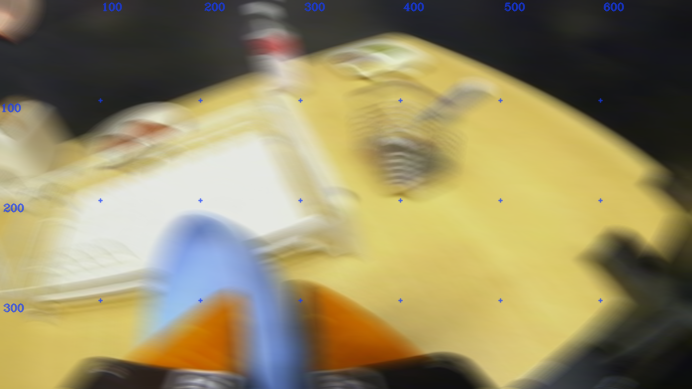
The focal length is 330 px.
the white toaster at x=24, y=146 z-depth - 0.342 m.
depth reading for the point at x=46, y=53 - 0.456 m.
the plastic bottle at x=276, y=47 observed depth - 0.473 m.
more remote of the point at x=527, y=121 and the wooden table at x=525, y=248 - The point at x=527, y=121.
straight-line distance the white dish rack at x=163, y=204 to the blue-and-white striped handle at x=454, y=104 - 0.358 m.
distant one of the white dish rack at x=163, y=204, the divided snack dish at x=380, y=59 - The divided snack dish.
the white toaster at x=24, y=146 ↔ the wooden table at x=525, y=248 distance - 0.703 m.
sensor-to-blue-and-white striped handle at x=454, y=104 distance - 0.242 m.
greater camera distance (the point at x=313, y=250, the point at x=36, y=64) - The point at x=36, y=64.
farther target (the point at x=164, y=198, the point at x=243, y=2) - The point at x=243, y=2.
